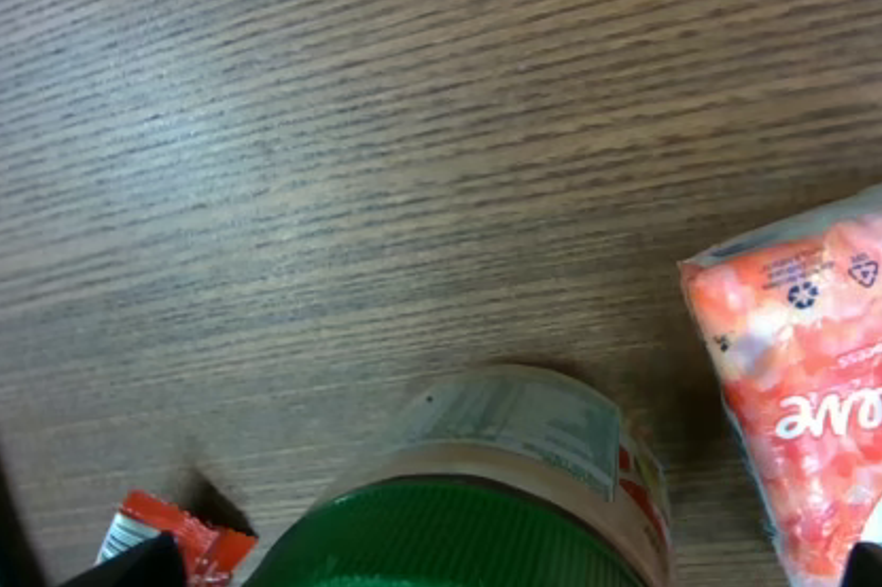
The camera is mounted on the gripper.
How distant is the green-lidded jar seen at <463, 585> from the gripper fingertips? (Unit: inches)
0.9 inches
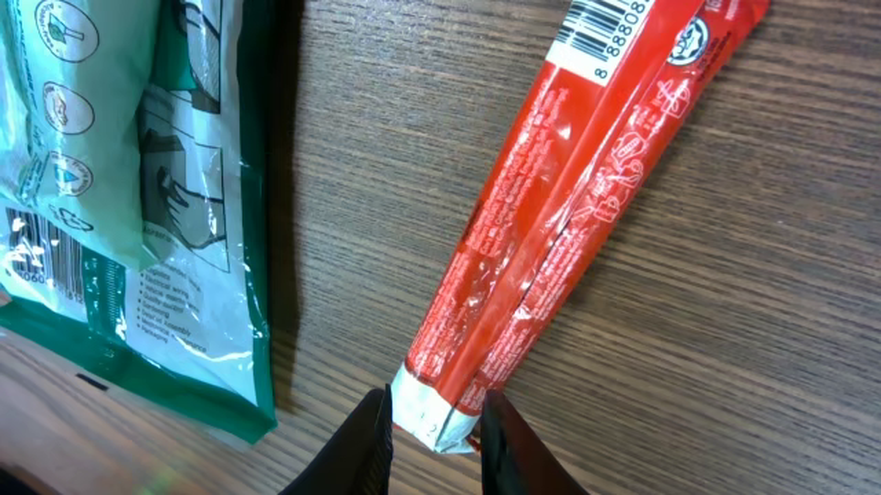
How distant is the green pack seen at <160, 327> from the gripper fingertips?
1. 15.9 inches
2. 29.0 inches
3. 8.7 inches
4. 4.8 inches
4.
